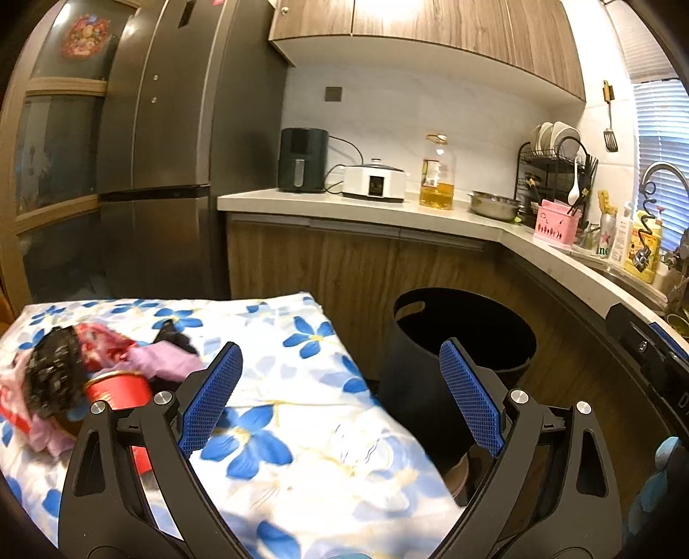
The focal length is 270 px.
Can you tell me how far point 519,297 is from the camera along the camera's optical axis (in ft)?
2.03

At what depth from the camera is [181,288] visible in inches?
33.76

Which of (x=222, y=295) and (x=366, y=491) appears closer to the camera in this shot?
(x=366, y=491)

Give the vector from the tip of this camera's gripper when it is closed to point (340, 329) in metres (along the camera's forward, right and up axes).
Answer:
(0.831, -0.004, -0.171)

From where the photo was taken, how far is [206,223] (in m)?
0.80

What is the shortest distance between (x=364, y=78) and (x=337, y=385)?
1407 mm

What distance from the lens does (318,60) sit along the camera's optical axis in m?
1.03

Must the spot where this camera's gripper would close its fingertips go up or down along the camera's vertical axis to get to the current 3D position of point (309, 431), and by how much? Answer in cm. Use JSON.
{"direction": "down", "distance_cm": 12.7}

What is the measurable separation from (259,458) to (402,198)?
1.06 metres

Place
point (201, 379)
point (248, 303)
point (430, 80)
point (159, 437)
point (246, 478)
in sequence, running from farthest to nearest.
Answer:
1. point (430, 80)
2. point (248, 303)
3. point (246, 478)
4. point (201, 379)
5. point (159, 437)

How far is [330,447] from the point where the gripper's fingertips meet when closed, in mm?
162

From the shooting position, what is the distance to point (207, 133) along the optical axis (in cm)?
68.3

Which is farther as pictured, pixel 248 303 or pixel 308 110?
pixel 308 110

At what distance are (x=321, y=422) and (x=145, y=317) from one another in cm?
34.6

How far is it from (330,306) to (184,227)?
0.59 meters

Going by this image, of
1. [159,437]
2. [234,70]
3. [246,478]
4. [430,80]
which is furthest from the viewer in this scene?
[430,80]

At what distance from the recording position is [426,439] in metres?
0.29

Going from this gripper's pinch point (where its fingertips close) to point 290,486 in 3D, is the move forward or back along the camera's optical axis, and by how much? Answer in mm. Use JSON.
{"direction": "forward", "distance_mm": 38}

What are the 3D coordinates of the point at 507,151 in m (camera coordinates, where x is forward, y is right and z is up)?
(1.099, 0.902, 0.667)

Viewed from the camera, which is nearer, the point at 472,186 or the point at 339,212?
the point at 339,212

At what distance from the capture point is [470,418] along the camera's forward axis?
76 mm

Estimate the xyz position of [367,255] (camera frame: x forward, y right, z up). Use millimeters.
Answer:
(847, 86, 60)

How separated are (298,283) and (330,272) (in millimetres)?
125

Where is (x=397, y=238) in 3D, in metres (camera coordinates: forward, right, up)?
(0.815, 0.177, 0.114)

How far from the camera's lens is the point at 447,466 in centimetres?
33.4

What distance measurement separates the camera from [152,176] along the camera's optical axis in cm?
71.0

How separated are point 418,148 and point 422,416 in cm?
125.1
